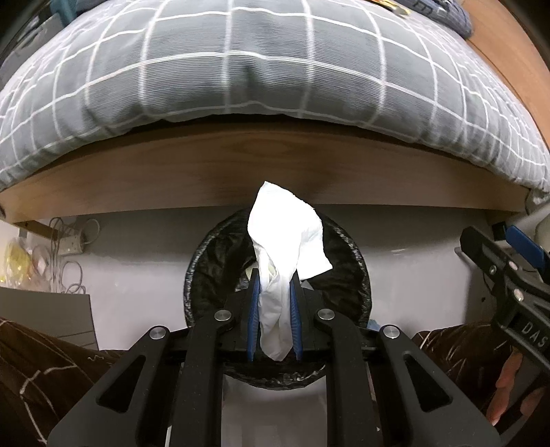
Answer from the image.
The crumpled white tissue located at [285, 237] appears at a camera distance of 122 millimetres.
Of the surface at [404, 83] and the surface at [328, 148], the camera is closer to the surface at [404, 83].
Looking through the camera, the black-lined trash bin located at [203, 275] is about 312 millimetres away.
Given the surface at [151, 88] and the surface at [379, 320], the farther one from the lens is the surface at [379, 320].
